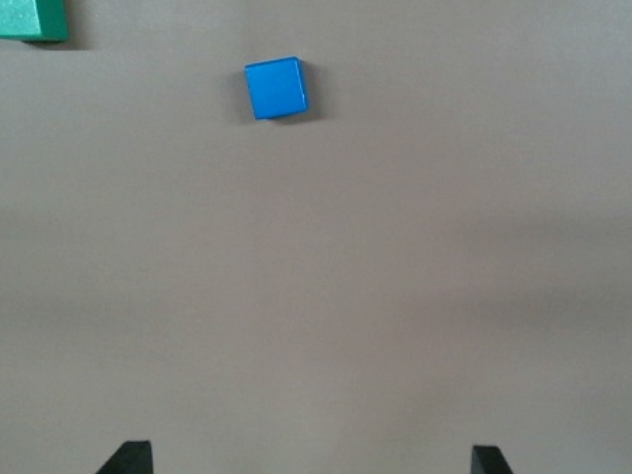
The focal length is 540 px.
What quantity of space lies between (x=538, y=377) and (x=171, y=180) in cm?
48.0

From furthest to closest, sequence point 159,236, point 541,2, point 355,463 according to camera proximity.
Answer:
1. point 355,463
2. point 159,236
3. point 541,2

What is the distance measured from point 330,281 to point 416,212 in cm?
12.3

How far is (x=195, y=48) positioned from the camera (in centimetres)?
55.3

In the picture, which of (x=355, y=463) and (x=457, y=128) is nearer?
(x=457, y=128)

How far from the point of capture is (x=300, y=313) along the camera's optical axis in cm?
62.1

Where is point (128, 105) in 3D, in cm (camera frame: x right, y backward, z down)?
(-19.0, -57.1, -13.3)

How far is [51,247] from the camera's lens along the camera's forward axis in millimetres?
617

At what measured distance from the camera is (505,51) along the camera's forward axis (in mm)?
536

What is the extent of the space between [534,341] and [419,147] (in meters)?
0.266

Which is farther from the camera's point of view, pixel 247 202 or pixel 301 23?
pixel 247 202

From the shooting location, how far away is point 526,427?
64.5 centimetres

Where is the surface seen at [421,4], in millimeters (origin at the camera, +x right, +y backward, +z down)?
(103, -530, -226)

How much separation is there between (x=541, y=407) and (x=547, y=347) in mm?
82

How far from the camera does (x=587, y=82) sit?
0.538 m

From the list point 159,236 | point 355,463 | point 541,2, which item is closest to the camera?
point 541,2

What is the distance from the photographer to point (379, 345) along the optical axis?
0.627 meters

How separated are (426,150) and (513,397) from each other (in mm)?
319

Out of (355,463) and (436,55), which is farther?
(355,463)

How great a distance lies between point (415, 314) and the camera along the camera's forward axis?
0.614 meters

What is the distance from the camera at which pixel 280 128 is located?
56.8 centimetres

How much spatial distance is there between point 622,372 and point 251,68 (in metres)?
0.544

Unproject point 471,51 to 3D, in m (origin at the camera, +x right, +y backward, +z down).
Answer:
(0.156, -0.538, -0.185)
